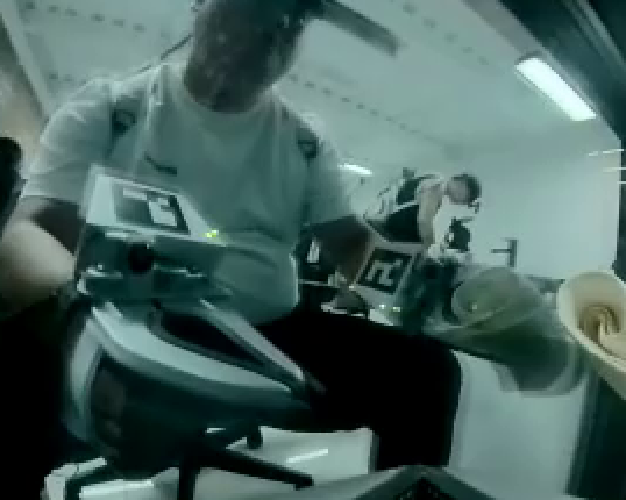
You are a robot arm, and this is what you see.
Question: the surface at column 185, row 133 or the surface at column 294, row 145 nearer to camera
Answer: the surface at column 185, row 133

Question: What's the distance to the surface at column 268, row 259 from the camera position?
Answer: 0.569 metres

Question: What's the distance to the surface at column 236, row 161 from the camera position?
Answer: 0.539 metres

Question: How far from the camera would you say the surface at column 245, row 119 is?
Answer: 0.539 metres

